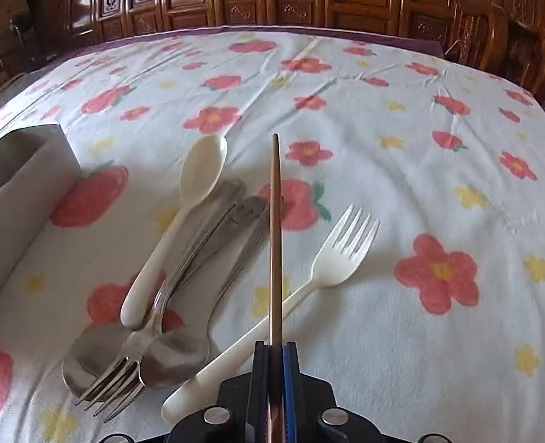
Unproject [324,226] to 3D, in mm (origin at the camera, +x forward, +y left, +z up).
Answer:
(201, -32, -3)

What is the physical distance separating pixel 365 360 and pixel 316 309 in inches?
1.44

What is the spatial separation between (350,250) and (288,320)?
53mm

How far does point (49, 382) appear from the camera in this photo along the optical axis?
13.4 centimetres

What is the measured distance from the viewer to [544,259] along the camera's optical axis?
17.4 centimetres

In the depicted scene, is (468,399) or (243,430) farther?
(468,399)

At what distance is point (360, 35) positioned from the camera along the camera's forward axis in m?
0.920

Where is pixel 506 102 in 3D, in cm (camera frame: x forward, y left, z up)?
(36.3, -33.9, 19.2)

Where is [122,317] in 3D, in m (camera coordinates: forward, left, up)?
(0.152, 0.080, -0.048)

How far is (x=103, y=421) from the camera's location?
121mm

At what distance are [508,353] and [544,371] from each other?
0.099 feet

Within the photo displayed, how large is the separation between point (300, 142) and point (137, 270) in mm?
165

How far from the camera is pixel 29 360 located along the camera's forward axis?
143mm

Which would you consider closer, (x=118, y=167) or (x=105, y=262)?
(x=105, y=262)

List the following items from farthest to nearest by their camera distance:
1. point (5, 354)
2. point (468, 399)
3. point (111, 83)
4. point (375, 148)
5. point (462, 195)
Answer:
point (111, 83)
point (375, 148)
point (462, 195)
point (5, 354)
point (468, 399)

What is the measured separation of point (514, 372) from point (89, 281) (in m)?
0.259

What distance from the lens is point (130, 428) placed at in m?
0.120

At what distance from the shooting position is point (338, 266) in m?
0.176

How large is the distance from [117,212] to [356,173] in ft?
0.589

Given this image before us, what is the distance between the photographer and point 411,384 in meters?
0.129

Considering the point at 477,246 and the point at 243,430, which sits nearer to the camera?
the point at 243,430

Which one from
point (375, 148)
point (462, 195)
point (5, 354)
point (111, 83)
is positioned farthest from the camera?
point (111, 83)

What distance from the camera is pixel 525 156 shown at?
0.867 ft
